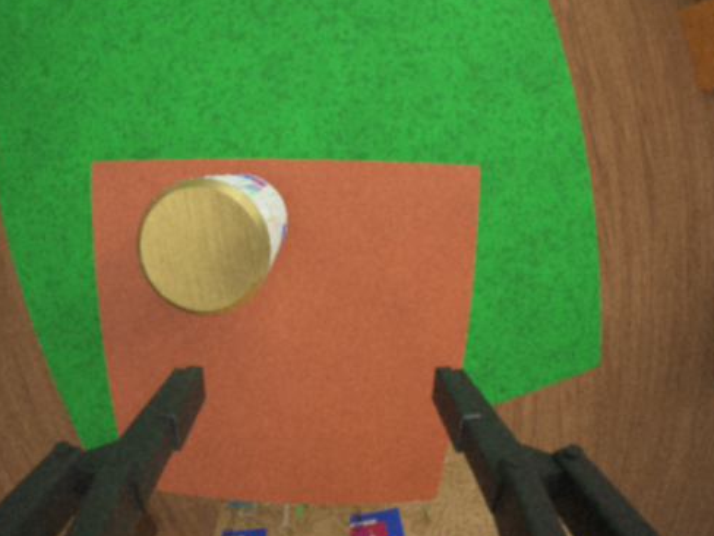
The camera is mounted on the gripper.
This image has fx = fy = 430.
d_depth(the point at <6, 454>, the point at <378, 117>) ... 973 mm
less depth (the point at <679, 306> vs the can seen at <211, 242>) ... The can seen at <211, 242>
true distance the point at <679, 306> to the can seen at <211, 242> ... 1828 mm
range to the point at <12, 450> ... 1267 mm
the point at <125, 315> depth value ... 310 mm
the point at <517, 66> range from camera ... 298 mm
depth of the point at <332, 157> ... 300 mm
